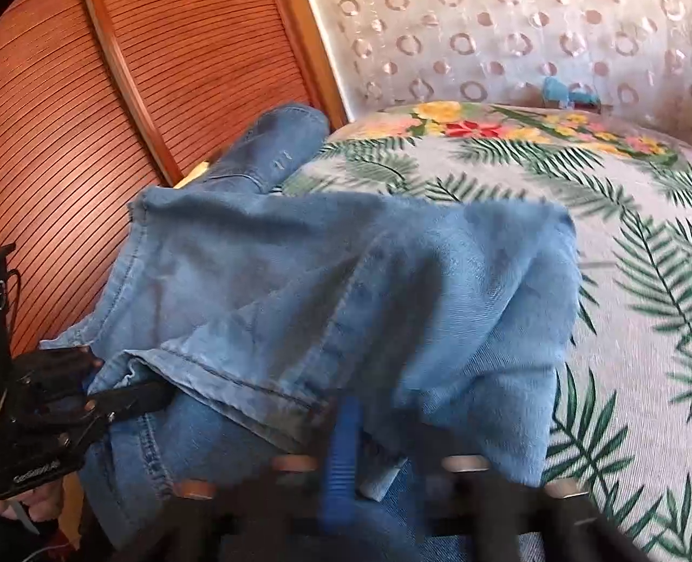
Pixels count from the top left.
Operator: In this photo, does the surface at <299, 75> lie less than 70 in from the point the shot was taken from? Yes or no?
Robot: yes
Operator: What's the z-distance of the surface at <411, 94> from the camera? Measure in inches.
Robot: 71.1 in
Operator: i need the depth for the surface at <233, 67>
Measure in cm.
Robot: 83.5 cm
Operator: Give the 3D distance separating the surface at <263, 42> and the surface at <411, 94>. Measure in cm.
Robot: 118.2 cm
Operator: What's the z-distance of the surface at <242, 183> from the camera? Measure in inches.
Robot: 12.4 in
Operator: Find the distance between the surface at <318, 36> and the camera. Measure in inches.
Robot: 67.2 in
